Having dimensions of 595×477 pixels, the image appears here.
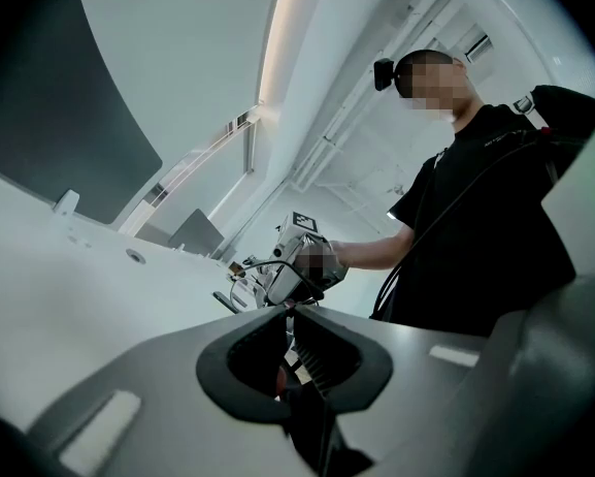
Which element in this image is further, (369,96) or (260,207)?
(260,207)

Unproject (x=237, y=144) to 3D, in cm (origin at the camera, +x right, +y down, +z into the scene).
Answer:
(-47.0, -74.8, 106.0)

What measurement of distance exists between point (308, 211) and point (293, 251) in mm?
3460

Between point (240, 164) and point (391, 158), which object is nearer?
point (240, 164)

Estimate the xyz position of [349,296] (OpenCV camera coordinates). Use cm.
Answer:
(123.2, 139.4, 351.6)

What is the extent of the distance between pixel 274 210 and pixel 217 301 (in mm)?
2926

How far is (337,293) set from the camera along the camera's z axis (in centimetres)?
345.7

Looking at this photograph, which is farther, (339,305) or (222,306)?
(339,305)

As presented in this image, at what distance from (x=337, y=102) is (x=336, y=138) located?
0.538 metres

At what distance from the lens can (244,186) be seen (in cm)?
163.4

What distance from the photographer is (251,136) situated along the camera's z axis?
1127 mm

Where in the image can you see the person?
[480,218]

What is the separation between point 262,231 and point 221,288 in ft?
7.939

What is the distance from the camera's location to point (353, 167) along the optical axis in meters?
2.823

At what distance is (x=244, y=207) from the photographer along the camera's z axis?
1.748 meters

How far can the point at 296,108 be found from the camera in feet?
3.399

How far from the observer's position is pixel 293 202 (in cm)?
353.3

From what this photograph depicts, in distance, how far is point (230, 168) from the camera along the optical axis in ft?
4.093
